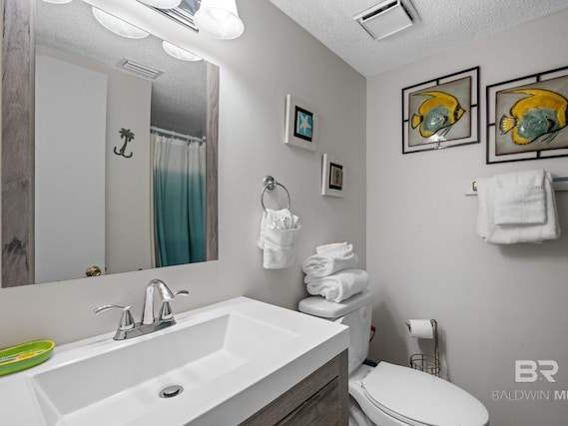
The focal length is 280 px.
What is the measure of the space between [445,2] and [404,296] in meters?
1.61

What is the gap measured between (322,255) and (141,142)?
0.94 metres

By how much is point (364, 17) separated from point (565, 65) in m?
1.00

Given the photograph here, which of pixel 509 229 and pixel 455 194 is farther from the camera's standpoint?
pixel 455 194

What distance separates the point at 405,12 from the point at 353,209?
1.08 metres

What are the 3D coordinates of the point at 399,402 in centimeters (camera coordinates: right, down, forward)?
(47, 77, 111)

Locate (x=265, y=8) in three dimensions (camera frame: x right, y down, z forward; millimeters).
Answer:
(-83, -921, 1260)

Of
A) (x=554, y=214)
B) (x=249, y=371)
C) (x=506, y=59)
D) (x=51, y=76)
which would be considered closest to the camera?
(x=249, y=371)

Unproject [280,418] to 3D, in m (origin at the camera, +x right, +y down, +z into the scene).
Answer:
(-0.01, 0.46, 0.62)

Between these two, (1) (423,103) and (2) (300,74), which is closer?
(2) (300,74)

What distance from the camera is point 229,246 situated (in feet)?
3.70

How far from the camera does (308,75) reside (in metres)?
1.50

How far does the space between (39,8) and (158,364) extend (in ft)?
3.19

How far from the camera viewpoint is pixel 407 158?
1.79m

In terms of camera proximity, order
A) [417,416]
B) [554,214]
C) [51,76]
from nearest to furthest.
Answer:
1. [51,76]
2. [417,416]
3. [554,214]

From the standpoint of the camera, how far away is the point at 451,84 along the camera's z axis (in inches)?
63.7

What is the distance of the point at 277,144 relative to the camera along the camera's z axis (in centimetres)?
132

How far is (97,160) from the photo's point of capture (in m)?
0.81

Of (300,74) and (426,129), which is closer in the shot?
(300,74)

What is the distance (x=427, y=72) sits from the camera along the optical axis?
1.71 m

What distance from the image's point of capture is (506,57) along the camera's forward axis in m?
1.45

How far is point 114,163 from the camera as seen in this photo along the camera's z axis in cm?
84

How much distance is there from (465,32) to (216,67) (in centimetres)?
137
